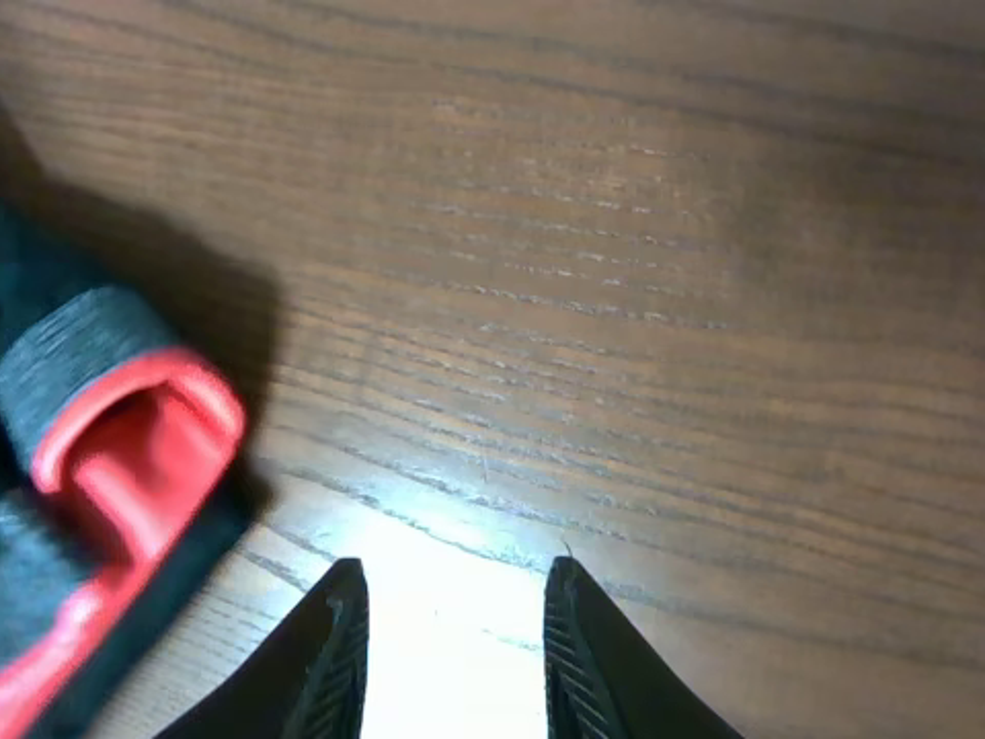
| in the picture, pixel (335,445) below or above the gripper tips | above |
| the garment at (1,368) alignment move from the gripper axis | left: 6.1 in; down: 0.8 in |
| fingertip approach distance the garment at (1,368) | 5.0 in |
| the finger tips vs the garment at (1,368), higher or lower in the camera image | lower |
